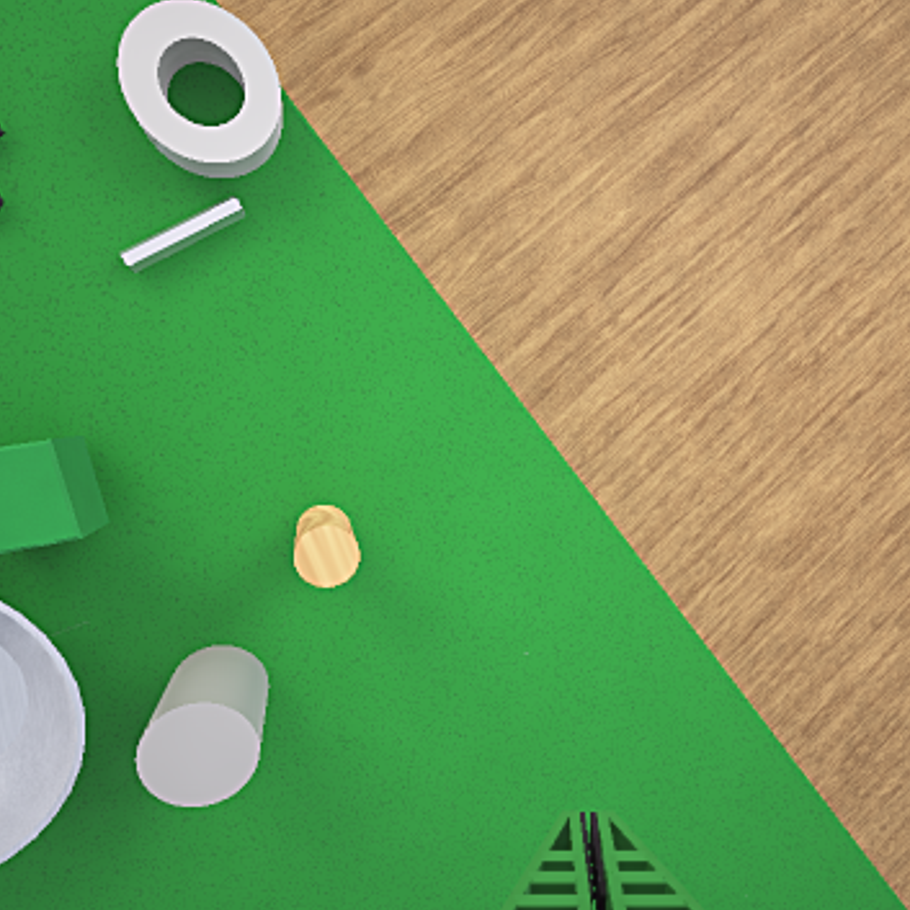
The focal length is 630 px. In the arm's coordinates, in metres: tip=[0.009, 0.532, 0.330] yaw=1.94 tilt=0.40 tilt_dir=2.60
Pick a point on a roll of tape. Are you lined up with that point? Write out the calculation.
Roll of tape: pixel (222, 47)
Going straight down, the gripper lands at: (399, 542)
Offset right in the picture ≈ -0.065 m
Offset up in the picture ≈ 0.213 m
Picture right, in the arm's axes = (cos(yaw), sin(yaw)) = (cos(1.94), sin(1.94)) = (-0.361, 0.933)
Picture up, in the arm's axes = (-sin(yaw), cos(yaw)) = (-0.933, -0.361)
Move = offset right * picture right + offset up * picture up = -0.065 * (-0.361, 0.933) + 0.213 * (-0.933, -0.361) = (-0.175, -0.138) m
Target = tip + move = (0.009, 0.532) + (-0.175, -0.138) = (-0.166, 0.394) m
Distance to move = sqrt((-0.175)^2 + (-0.138)^2) = 0.223 m
Lined up (within 0.02 m)? 0.223 >= 0.02, so no
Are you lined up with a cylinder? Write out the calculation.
Cylinder: pixel (326, 547)
Going straight down, the gripper lands at: (399, 542)
Offset right in the picture ≈ -0.037 m
Offset up in the picture ≈ 0.013 m
Picture right, in the arm's axes = (cos(yaw), sin(yaw)) = (cos(1.94), sin(1.94)) = (-0.361, 0.933)
Picture up, in the arm's axes = (-sin(yaw), cos(yaw)) = (-0.933, -0.361)
Move = offset right * picture right + offset up * picture up = -0.037 * (-0.361, 0.933) + 0.013 * (-0.933, -0.361) = (0.001, -0.039) m
Target = tip + move = (0.009, 0.532) + (0.001, -0.039) = (0.010, 0.493) m
Distance to move = sqrt(0.001^2 + (-0.039)^2) = 0.039 m
Lined up (within 0.02 m)? 0.039 >= 0.02, so no
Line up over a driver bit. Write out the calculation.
Driver bit: pixel (181, 235)
Going straight down, the gripper lands at: (399, 542)
Offset right in the picture ≈ -0.088 m
Offset up in the picture ≈ 0.142 m
Picture right, in the arm's axes = (cos(yaw), sin(yaw)) = (cos(1.94), sin(1.94)) = (-0.361, 0.933)
Picture up, in the arm's axes = (-sin(yaw), cos(yaw)) = (-0.933, -0.361)
Move = offset right * picture right + offset up * picture up = -0.088 * (-0.361, 0.933) + 0.142 * (-0.933, -0.361) = (-0.101, -0.133) m
Target = tip + move = (0.009, 0.532) + (-0.101, -0.133) = (-0.092, 0.399) m
Distance to move = sqrt((-0.101)^2 + (-0.133)^2) = 0.167 m
Already lined up (within 0.02 m)? 0.167 >= 0.02, so no
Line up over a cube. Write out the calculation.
Cube: pixel (19, 496)
Going straight down, the gripper lands at: (399, 542)
Offset right in the picture ≈ -0.147 m
Offset up in the picture ≈ 0.038 m
Picture right, in the arm's axes = (cos(yaw), sin(yaw)) = (cos(1.94), sin(1.94)) = (-0.361, 0.933)
Picture up, in the arm's axes = (-sin(yaw), cos(yaw)) = (-0.933, -0.361)
Move = offset right * picture right + offset up * picture up = -0.147 * (-0.361, 0.933) + 0.038 * (-0.933, -0.361) = (0.018, -0.151) m
Target = tip + move = (0.009, 0.532) + (0.018, -0.151) = (0.027, 0.381) m
Distance to move = sqrt(0.018^2 + (-0.151)^2) = 0.152 m
Already lined up (within 0.02 m)? 0.152 >= 0.02, so no
